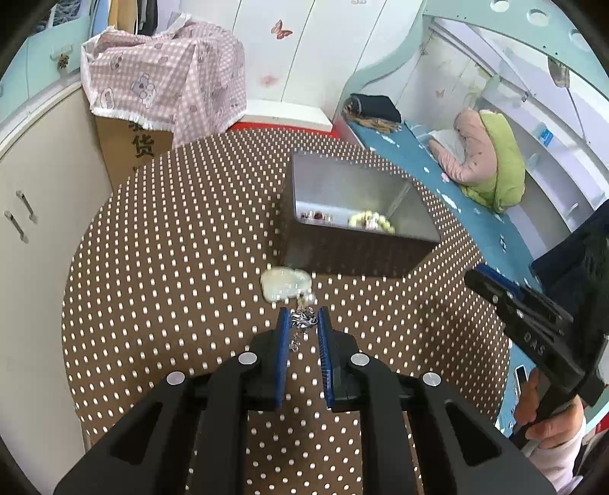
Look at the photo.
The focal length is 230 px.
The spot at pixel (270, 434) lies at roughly 13.3 centimetres from the camera.
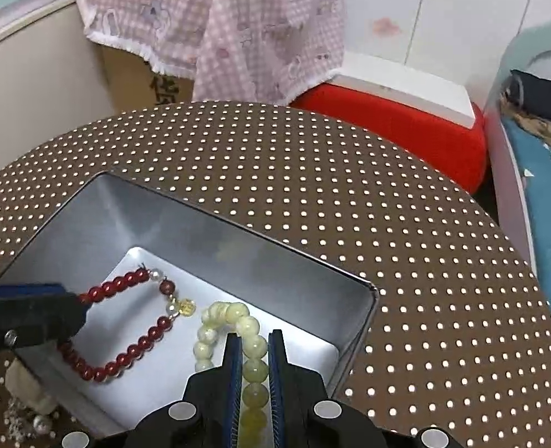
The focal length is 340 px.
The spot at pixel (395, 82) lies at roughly 109.7 centimetres from the camera.
